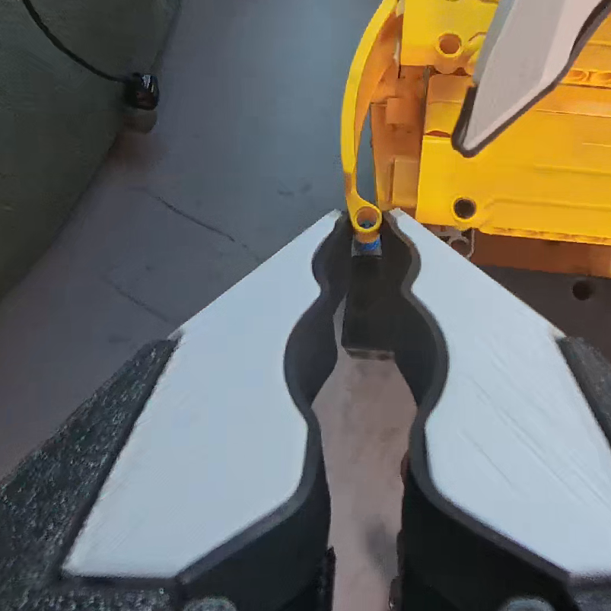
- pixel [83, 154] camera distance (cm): 23.0
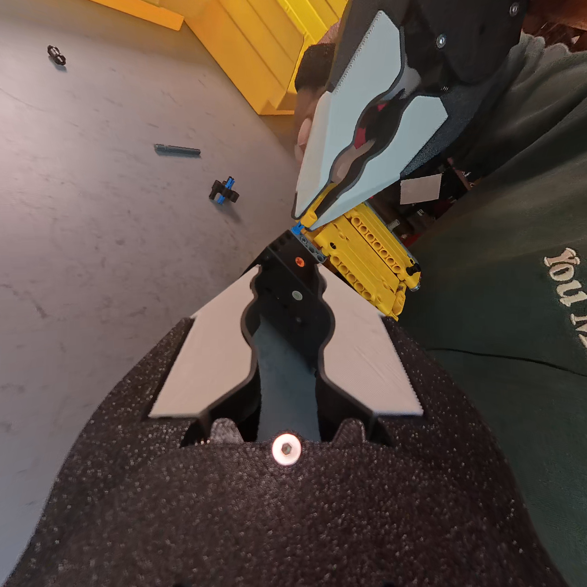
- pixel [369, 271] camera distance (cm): 16.8
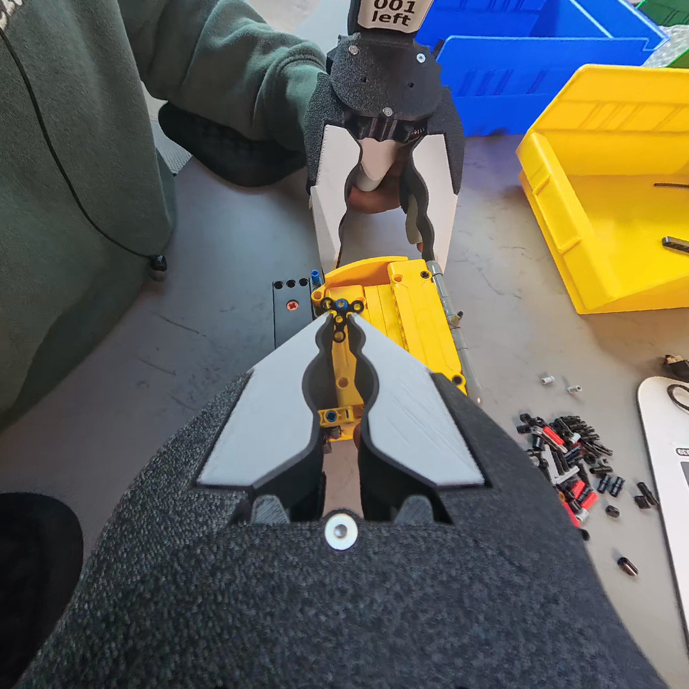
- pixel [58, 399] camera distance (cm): 20.6
